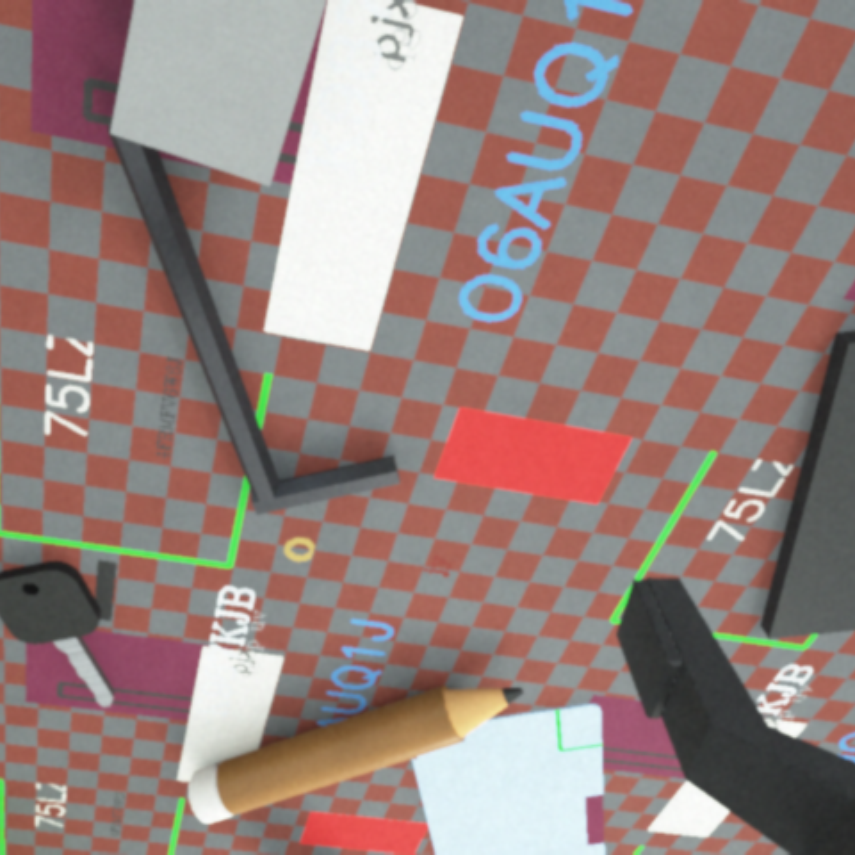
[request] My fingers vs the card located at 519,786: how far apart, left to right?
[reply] right by 67 mm
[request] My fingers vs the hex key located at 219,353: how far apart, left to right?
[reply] left by 12 mm
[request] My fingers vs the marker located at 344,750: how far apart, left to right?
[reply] right by 14 mm
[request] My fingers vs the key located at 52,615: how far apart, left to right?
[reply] left by 57 mm
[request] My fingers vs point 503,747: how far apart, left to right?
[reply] right by 60 mm
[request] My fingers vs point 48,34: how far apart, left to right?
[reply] left by 36 mm
